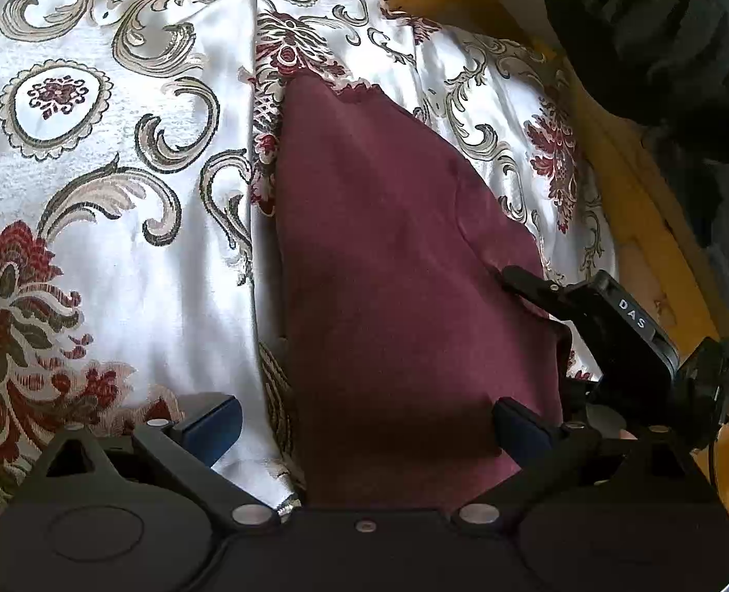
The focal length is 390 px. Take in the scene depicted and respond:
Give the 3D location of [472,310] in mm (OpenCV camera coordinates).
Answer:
(55, 7, 192)

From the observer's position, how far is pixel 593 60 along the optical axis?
305mm

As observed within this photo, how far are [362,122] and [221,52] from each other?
0.362 ft

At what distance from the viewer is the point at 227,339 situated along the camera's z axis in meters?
0.162

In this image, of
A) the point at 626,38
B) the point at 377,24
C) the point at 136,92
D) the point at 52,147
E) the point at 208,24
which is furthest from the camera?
the point at 377,24

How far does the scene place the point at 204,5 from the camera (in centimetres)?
20.3

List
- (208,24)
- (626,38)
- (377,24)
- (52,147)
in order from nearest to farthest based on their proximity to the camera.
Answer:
(52,147) → (208,24) → (626,38) → (377,24)

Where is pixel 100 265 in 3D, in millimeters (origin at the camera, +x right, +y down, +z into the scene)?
(-112, -14, 136)

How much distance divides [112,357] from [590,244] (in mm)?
539

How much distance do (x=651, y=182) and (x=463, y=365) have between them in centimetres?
50.1

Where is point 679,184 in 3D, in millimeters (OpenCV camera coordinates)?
(417, -153, 370)

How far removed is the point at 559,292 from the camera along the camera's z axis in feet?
0.710

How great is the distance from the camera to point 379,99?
0.908 ft

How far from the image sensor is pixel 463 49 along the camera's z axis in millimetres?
394

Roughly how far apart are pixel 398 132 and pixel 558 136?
0.933 feet

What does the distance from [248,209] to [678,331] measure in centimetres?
54.6

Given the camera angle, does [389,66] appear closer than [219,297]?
No

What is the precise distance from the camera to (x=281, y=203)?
19.6 centimetres

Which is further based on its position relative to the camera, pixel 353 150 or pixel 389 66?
pixel 389 66

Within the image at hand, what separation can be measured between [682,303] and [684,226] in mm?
107

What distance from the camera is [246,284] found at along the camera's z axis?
0.179 metres

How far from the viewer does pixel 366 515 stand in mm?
61
